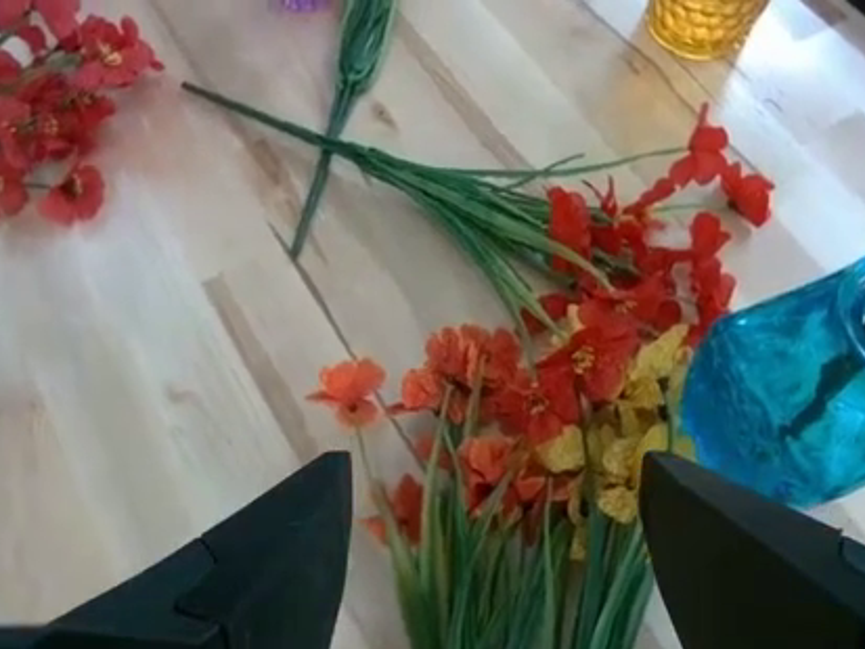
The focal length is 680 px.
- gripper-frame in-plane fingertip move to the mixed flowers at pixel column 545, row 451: 26 mm right and 65 mm down
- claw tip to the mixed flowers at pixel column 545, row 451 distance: 154 mm
